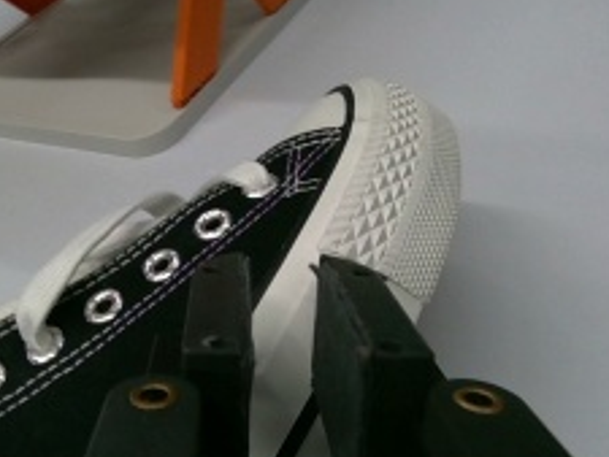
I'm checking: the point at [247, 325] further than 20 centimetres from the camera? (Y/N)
N
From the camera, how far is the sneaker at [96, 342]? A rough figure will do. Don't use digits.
thirteen centimetres
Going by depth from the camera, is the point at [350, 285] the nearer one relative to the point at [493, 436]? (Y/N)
N
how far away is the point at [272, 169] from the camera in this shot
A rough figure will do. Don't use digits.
seventeen centimetres
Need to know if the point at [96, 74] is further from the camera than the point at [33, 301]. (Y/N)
Y
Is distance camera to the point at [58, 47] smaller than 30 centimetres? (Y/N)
N
